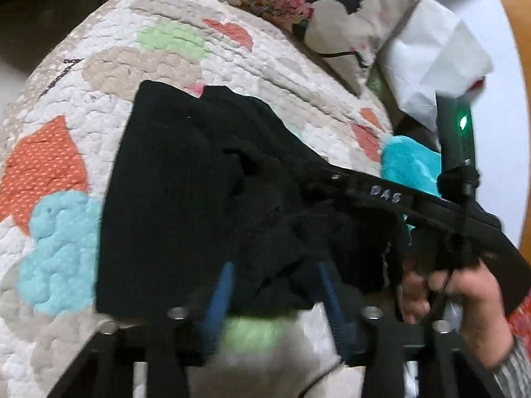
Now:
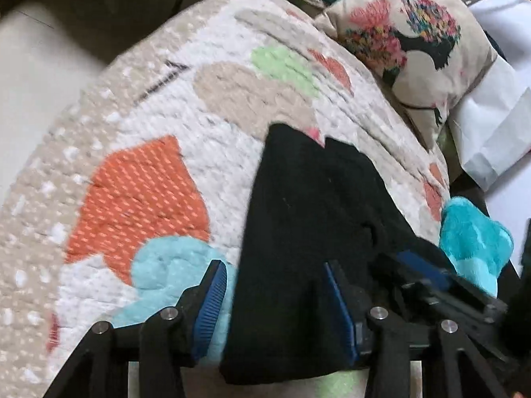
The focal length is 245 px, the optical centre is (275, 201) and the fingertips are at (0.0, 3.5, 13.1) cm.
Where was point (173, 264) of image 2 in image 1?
[60, 214]
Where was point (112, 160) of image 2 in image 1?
[20, 145]
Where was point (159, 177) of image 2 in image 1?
[51, 148]
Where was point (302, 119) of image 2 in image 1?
[186, 78]
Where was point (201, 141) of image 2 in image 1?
[84, 114]
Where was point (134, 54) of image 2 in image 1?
[43, 62]
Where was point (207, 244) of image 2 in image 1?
[87, 194]
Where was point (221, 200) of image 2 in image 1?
[98, 157]
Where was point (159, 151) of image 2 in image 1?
[52, 129]
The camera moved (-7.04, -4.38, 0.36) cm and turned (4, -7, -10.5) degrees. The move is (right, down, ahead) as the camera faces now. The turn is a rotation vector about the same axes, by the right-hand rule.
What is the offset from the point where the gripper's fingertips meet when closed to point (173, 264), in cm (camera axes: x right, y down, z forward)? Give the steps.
Same point in image 1: (60, 214)
Lens distortion: too large to triangulate
Depth: about 12.9 cm
Right of the camera: about -5.9 cm
Down from the camera: about 3.6 cm
From the fingertips = (right, down, depth) - fingertips = (-5.9, 3.6, 12.9) - (0.0, 3.5, 13.1) = (-5.9, 0.1, -0.2) cm
Between the fingers? no
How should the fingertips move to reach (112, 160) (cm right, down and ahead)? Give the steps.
Same point in image 1: (20, 145)
Lens distortion: too large to triangulate
Depth: about 12.8 cm
Right of the camera: about -10.3 cm
Down from the camera: about -2.6 cm
From the fingertips = (right, down, depth) - fingertips = (-10.3, -2.6, 12.8) - (0.0, 3.5, 13.1) = (-10.3, -6.1, -0.3) cm
Between the fingers? no
